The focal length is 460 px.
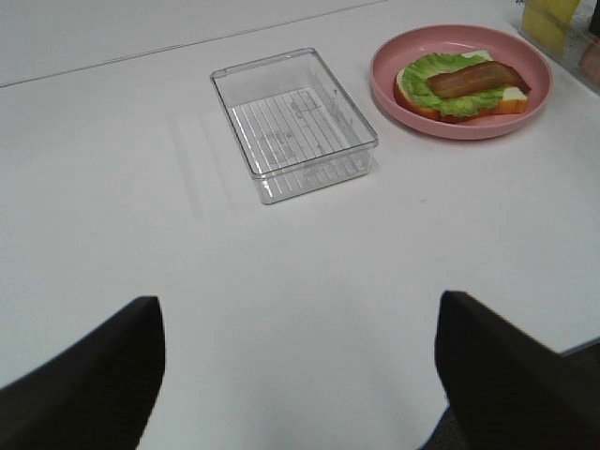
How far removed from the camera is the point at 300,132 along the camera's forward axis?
54.5 centimetres

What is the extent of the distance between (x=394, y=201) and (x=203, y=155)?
0.220 metres

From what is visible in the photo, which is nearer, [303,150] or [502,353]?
[502,353]

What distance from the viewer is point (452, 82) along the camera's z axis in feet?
1.760

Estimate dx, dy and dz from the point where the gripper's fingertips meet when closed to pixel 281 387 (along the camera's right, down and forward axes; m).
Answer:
(-0.013, 0.107, 0.232)

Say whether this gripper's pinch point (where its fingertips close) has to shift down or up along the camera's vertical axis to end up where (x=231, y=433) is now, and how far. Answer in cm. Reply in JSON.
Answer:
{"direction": "down", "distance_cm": 13.2}

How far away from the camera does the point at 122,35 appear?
71.1cm

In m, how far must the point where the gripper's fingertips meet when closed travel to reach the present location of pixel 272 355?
0.265

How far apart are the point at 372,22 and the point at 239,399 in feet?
1.862

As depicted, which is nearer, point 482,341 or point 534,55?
point 482,341

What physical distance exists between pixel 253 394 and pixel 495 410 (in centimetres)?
28.8

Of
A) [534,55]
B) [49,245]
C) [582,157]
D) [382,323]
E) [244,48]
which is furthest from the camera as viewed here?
[244,48]

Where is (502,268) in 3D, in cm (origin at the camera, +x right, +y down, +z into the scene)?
(18.0, 5.7, 41.2)

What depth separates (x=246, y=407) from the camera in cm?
34.5

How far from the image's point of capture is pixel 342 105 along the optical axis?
0.522 metres

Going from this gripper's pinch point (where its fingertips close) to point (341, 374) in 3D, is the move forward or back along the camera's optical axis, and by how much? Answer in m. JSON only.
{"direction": "forward", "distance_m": 0.237}

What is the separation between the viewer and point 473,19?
68.9cm

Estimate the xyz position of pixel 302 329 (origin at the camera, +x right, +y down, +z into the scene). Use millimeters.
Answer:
(3, 103, 383)

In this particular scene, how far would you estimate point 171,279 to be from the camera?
421mm

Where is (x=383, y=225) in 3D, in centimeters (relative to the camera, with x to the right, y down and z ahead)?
(8.3, 2.0, 45.0)

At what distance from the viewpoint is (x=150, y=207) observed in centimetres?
48.0

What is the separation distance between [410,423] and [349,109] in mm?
315

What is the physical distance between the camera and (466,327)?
0.335 ft

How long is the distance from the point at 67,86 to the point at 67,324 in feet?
1.204

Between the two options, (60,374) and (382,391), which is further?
(382,391)

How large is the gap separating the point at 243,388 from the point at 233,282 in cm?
9.4

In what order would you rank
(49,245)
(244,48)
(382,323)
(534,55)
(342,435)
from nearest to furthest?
1. (342,435)
2. (382,323)
3. (49,245)
4. (534,55)
5. (244,48)
